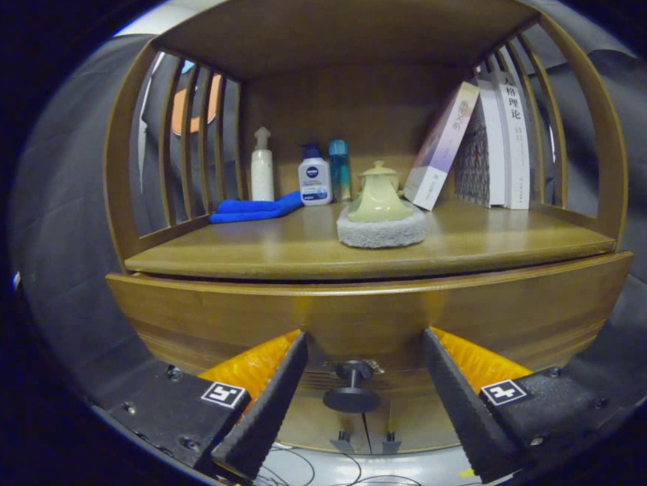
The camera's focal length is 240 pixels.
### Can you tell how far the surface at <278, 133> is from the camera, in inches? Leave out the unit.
18.4

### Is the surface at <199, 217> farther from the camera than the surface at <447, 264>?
Yes

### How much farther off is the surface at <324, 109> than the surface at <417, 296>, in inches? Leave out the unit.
11.9

